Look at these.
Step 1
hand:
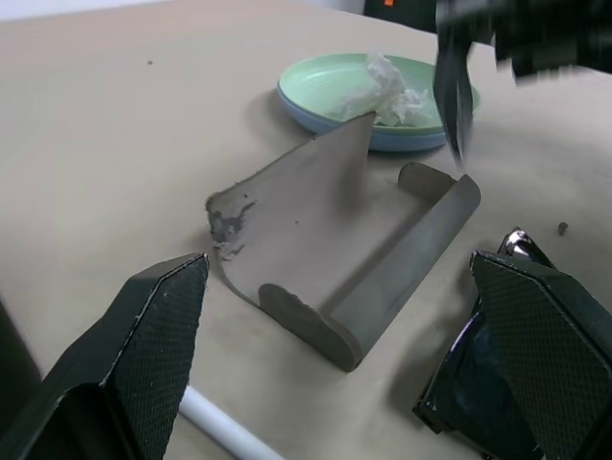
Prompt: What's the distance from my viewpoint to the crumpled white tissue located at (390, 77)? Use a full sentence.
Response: The z-distance from the camera to the crumpled white tissue located at (390, 77) is 31.7cm.

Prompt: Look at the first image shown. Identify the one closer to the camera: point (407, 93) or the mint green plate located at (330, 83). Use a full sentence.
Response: Out of point (407, 93) and the mint green plate located at (330, 83), closest to the camera is point (407, 93).

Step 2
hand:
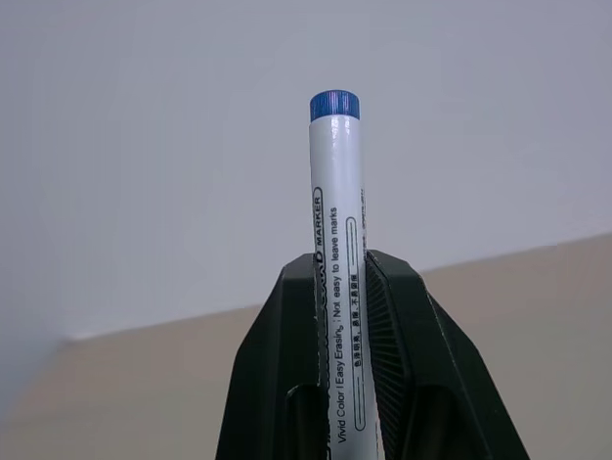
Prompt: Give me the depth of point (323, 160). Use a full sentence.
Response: The distance between the camera and point (323, 160) comes out to 9.3cm.

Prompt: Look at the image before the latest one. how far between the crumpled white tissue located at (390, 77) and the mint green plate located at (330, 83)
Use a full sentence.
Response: In the real scene, the crumpled white tissue located at (390, 77) and the mint green plate located at (330, 83) are separated by 10.8cm, point to point.

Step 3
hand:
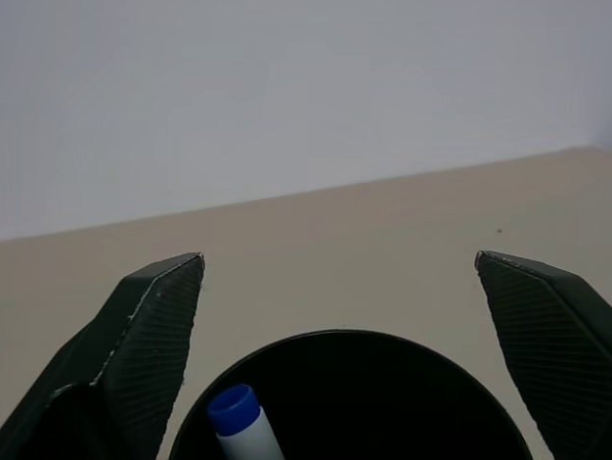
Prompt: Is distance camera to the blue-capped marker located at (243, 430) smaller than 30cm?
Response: yes

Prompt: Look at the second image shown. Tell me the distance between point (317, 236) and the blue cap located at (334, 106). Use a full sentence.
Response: The distance from point (317, 236) to the blue cap located at (334, 106) is 3.2cm.

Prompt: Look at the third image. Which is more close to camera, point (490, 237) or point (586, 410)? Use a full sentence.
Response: In the comparison between point (490, 237) and point (586, 410), the closer to the camera is point (586, 410).

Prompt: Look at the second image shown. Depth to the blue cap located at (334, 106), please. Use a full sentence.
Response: The estimated depth of the blue cap located at (334, 106) from the camera is 9.3cm.

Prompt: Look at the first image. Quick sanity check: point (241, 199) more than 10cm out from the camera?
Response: yes

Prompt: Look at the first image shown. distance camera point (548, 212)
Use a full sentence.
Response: Measured from the camera, point (548, 212) is 28.2cm away.

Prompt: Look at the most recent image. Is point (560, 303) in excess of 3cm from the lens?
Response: yes

